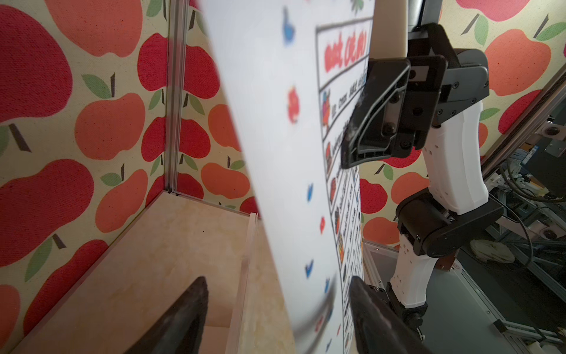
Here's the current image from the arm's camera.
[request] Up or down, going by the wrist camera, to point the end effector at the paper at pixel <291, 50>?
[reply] up
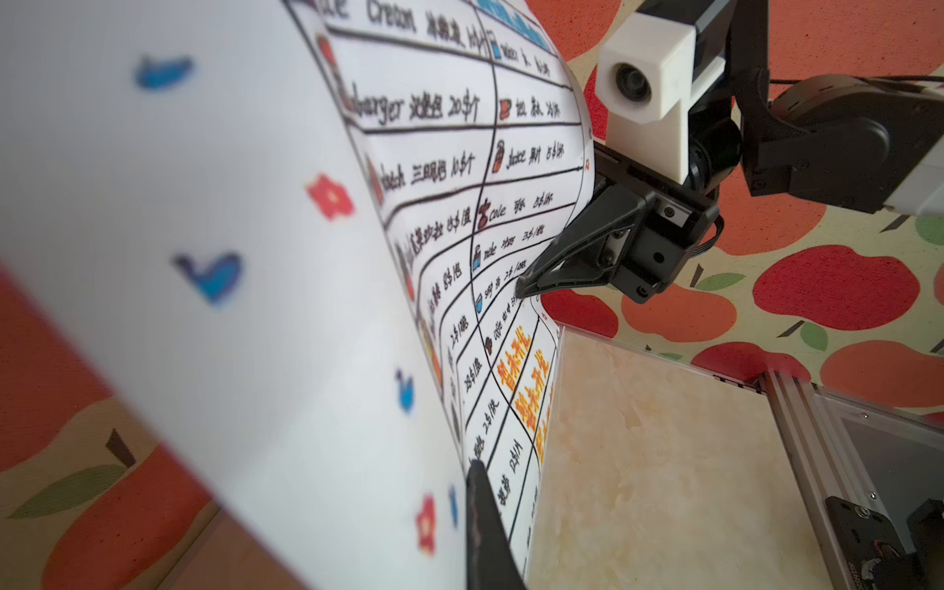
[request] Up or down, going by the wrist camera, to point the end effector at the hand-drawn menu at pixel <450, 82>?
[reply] up
